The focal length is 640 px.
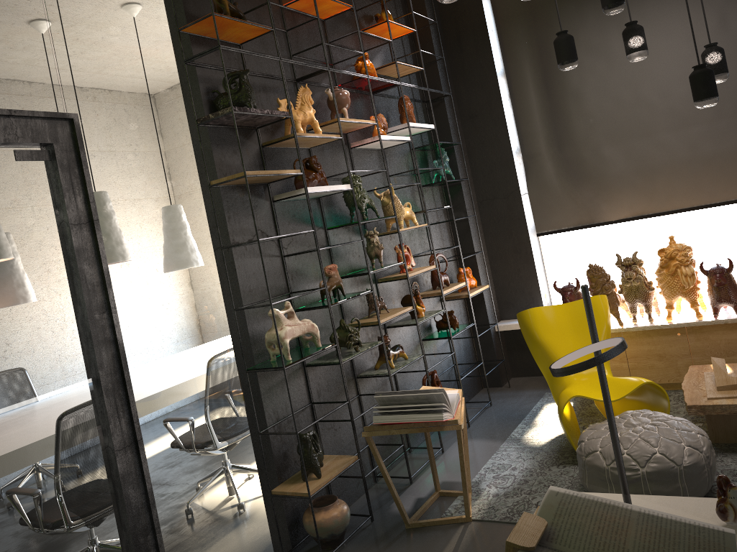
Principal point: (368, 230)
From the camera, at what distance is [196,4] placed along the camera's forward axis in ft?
11.7

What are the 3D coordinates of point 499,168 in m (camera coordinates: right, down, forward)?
(1.23, -0.58, 5.99)

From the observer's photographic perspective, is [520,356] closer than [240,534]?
No

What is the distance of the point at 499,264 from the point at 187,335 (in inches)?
142

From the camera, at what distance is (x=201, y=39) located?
354 cm

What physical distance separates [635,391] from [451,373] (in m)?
1.65

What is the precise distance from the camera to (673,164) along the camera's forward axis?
17.1 feet

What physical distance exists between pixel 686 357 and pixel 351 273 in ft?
8.57

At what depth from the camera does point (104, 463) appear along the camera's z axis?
8.95 feet

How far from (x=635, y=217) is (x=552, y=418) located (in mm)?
1883

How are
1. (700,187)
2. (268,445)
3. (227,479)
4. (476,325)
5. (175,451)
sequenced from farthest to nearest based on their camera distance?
1. (476,325)
2. (700,187)
3. (268,445)
4. (227,479)
5. (175,451)

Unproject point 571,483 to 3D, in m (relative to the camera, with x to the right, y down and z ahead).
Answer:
(0.48, 0.60, 1.50)

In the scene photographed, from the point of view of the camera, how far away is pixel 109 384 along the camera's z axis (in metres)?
2.78

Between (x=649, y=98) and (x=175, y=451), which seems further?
(x=649, y=98)

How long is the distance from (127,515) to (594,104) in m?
4.67

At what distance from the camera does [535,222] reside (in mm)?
5864

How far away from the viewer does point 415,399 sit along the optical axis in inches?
137

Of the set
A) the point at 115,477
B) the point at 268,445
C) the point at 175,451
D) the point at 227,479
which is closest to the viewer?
the point at 115,477

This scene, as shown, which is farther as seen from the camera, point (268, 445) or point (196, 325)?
point (268, 445)

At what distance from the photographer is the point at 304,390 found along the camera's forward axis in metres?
3.78

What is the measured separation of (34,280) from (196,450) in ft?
3.73

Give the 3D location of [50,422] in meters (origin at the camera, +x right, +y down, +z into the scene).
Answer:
(-1.28, 0.78, 2.56)

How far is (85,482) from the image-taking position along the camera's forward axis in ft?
8.66
